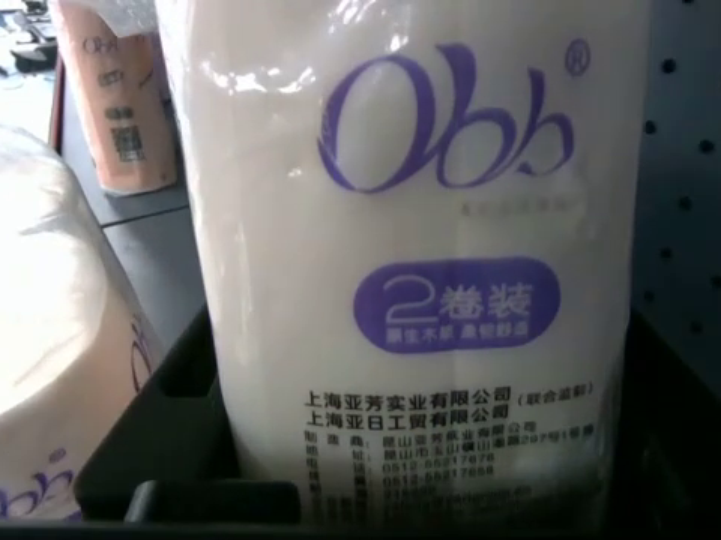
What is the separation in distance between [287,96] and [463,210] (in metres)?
0.027

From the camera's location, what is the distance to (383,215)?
6.6 centimetres

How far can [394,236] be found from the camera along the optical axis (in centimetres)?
6.7

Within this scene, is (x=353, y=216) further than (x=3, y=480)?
No

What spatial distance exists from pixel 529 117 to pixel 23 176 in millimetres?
190

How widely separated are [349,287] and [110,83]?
457 mm

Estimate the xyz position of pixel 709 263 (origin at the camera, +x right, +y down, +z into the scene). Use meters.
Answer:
(0.155, -0.003, 0.215)

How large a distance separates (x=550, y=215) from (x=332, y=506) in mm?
54

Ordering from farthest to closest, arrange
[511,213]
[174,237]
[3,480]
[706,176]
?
1. [174,237]
2. [706,176]
3. [3,480]
4. [511,213]

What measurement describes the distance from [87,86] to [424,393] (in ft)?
1.572

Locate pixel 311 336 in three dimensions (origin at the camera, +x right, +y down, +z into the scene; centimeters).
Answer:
(-0.7, 1.0, 7.1)

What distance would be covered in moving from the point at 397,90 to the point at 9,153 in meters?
0.195

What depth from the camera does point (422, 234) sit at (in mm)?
67

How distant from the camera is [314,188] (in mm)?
66

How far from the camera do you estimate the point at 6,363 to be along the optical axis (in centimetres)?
11.6

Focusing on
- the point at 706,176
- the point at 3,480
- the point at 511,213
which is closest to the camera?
the point at 511,213

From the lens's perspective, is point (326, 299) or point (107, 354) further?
point (107, 354)

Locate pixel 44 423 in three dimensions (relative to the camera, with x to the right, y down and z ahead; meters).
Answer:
(-0.075, 0.037, 0.118)

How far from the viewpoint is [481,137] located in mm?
65

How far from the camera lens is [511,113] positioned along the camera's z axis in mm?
64

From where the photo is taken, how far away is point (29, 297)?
0.423 ft

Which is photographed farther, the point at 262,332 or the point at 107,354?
the point at 107,354

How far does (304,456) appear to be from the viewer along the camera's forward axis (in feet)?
0.247
